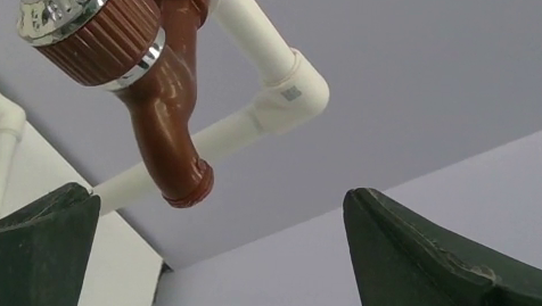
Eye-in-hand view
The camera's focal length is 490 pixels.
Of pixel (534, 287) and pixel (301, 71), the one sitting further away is pixel (301, 71).
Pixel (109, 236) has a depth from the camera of 26.6 inches.
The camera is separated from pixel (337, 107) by 24.2 inches.
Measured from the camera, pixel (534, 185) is 23.2 inches away.
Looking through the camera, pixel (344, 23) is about 21.7 inches away.
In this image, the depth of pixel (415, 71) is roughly 23.1 inches.
